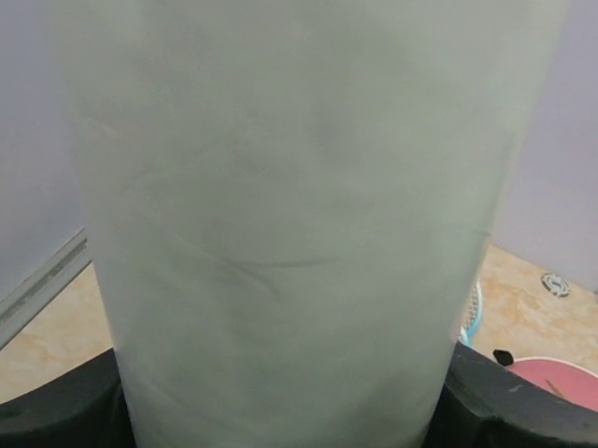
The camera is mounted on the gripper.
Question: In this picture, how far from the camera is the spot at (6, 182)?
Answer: 44.7 centimeters

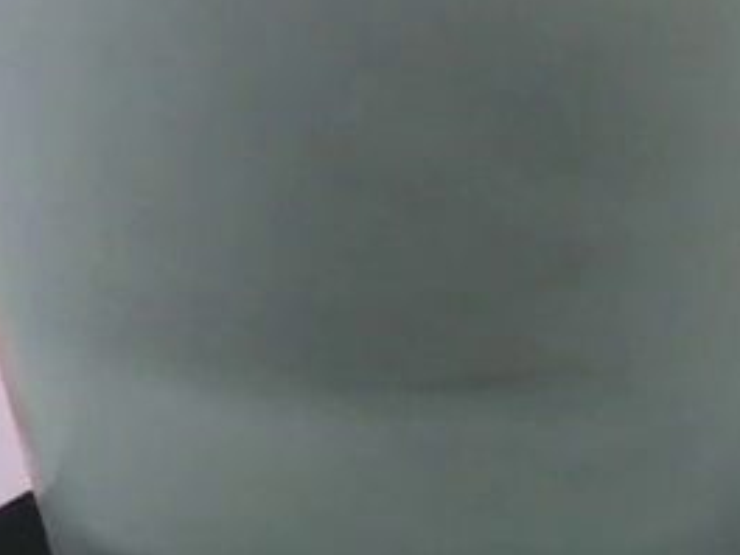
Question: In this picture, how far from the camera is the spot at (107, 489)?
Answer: 7.4 centimeters

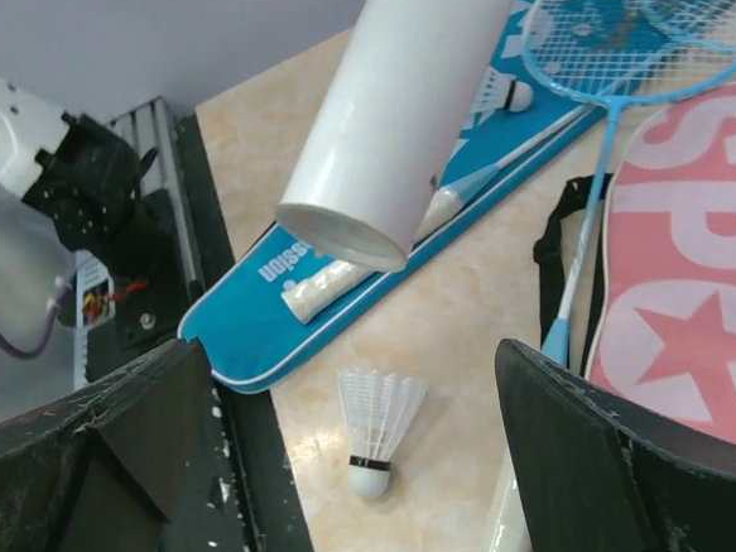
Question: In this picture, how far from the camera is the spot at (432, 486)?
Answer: 34.2 centimeters

